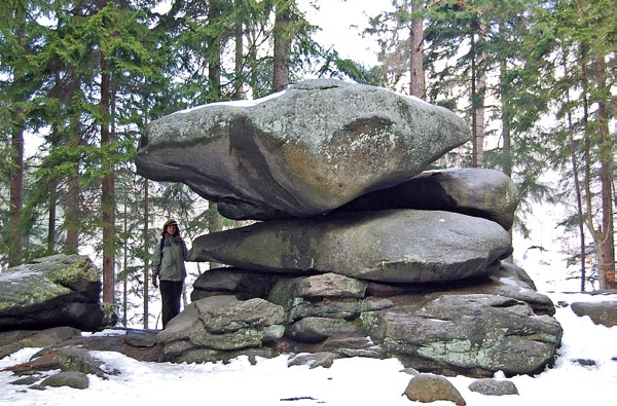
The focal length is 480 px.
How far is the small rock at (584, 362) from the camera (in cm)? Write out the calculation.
Edge pixels: (572, 361), (596, 363)
Actual size ≈ 38.0 cm
Size in the image = √((596 - 572)² + (363 - 361)²) = 24 px
Distance from the camera = focal length · actual size / size in the image = 480 · 38.0 / 24 = 760.0 cm
